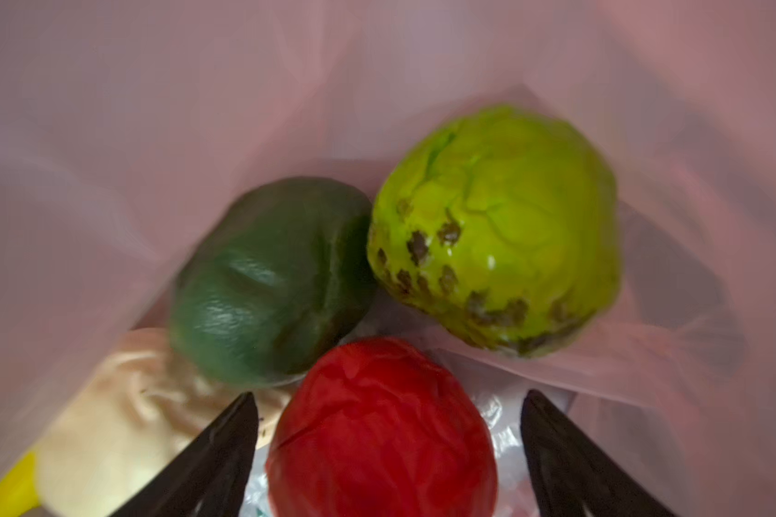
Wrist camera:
[request] Determine whether the cream fruit located at (107, 419) or the yellow-green fruit located at (493, 232) is closer to the gripper's fingertip.
[reply] It's the yellow-green fruit.
[request] Determine whether the dark green fruit located at (274, 281) or the red fruit located at (379, 438) is closer to the gripper's fingertip.
[reply] It's the red fruit.
